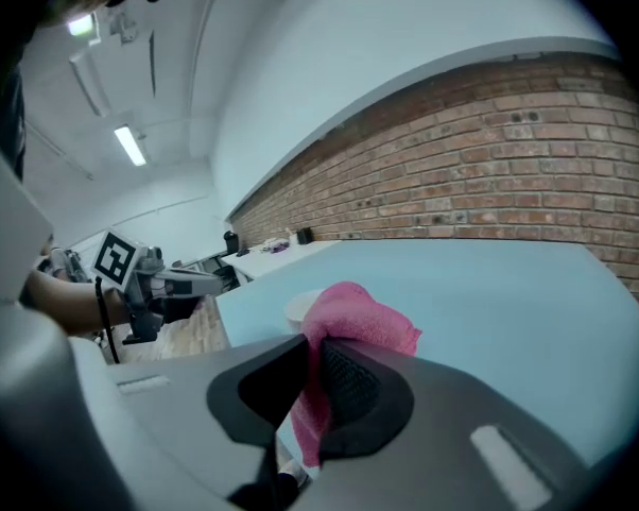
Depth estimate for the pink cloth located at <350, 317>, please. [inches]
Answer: 3.8 inches.
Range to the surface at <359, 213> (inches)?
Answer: 33.4 inches.
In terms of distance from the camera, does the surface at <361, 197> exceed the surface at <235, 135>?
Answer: Nope.
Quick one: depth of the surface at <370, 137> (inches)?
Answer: 25.0 inches.
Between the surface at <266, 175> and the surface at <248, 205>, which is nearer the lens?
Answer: The surface at <266, 175>.
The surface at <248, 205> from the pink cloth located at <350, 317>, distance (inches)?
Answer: 92.9 inches.
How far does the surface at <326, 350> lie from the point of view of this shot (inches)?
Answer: 3.6 inches.
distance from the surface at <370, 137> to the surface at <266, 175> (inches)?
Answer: 36.7 inches.
